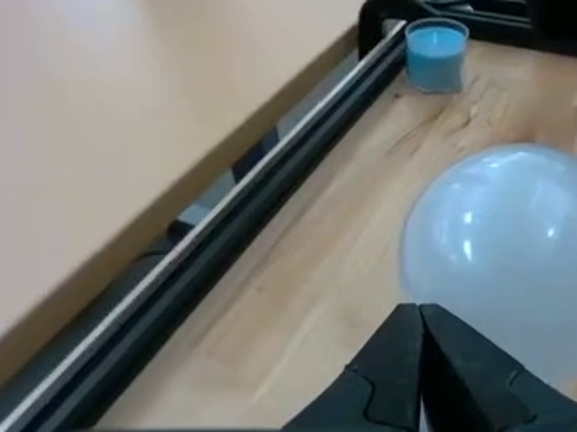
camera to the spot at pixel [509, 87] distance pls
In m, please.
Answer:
0.404 metres, roughly.
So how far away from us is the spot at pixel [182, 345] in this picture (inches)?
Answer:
Close to 10.6 inches.
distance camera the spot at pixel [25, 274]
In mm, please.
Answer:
Maybe 315 millimetres.
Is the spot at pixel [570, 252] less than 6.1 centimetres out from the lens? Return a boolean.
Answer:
False
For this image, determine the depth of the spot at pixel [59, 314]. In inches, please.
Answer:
It's roughly 11.9 inches from the lens.
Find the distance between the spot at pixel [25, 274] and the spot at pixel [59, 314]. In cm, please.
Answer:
Close to 3.3 centimetres.
